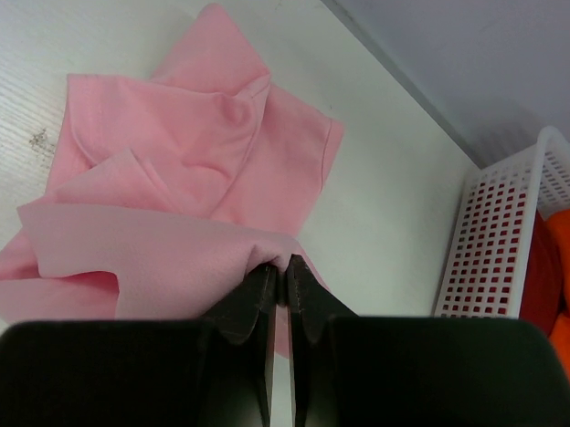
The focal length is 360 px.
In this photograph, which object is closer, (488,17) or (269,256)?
(269,256)

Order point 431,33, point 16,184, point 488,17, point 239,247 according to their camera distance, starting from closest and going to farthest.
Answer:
point 239,247, point 16,184, point 488,17, point 431,33

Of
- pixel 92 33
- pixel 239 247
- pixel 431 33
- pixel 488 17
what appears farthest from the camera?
pixel 431 33

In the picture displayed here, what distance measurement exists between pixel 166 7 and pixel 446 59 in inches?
11.68

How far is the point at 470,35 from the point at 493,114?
0.12 meters

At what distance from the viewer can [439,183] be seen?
1.452 feet

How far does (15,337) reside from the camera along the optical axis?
0.107ft

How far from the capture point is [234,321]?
0.08 meters

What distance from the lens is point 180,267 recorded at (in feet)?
0.43

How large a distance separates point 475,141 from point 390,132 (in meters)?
0.17

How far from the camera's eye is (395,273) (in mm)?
386

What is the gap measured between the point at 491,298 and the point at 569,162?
20.7 centimetres

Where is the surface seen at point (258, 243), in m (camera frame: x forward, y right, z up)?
(0.128, -0.009, -0.011)

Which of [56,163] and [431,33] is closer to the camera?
[56,163]

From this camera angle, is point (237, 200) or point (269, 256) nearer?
point (269, 256)

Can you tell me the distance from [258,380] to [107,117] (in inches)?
7.90

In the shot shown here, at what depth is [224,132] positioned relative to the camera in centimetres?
24.7

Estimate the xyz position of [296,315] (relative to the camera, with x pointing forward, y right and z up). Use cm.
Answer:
(8.3, 0.3, -2.3)

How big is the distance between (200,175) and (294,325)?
0.18 meters

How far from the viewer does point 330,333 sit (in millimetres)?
35

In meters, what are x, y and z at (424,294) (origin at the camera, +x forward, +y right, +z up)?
(0.411, 0.159, -0.092)

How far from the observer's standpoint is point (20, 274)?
189mm

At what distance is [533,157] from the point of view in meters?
0.38
